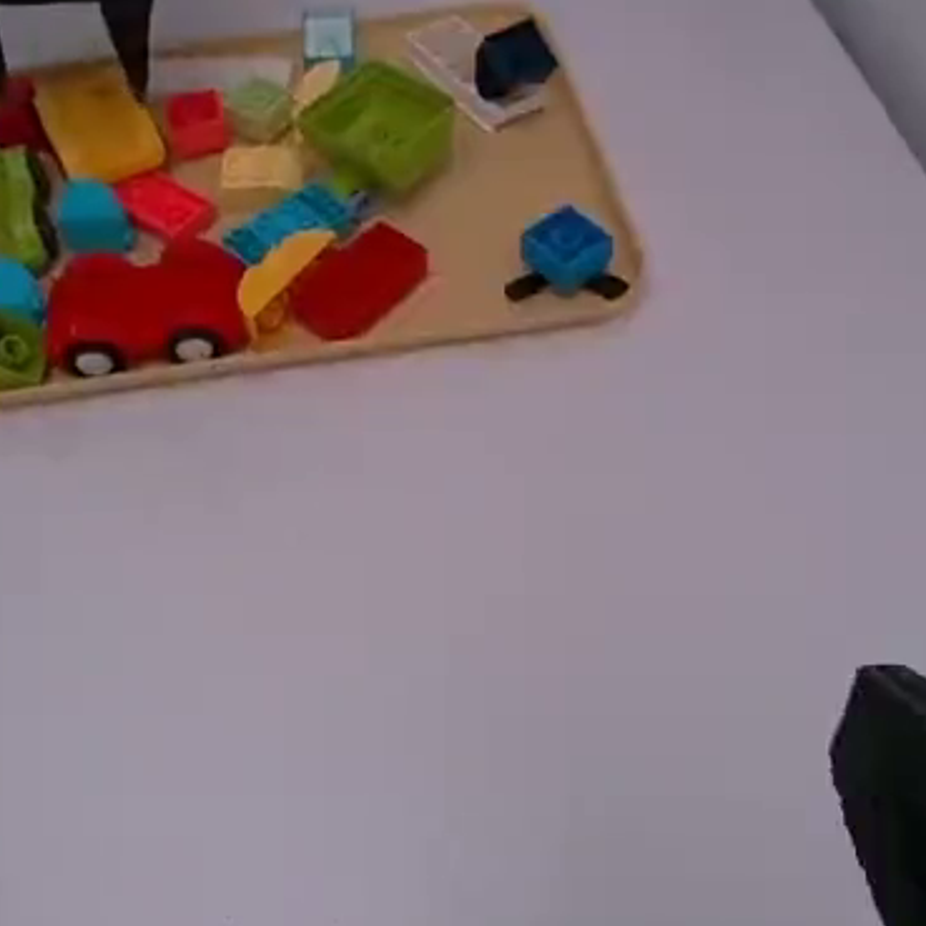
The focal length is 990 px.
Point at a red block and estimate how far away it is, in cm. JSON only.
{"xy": [360, 279], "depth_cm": 47.6}
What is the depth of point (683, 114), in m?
0.568
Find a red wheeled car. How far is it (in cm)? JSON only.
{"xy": [121, 314], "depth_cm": 46.3}
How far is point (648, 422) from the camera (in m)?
0.441
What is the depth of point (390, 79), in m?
0.533
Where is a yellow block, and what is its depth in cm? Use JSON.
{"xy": [104, 139], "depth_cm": 55.4}
